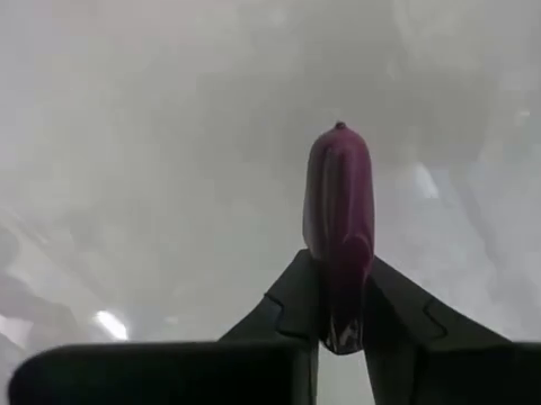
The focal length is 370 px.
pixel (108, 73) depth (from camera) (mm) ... 132
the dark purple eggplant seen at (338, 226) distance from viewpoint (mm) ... 90
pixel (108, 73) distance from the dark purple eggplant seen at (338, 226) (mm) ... 98
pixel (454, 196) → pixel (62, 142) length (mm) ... 150
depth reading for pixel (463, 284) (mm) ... 148
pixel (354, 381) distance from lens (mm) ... 180
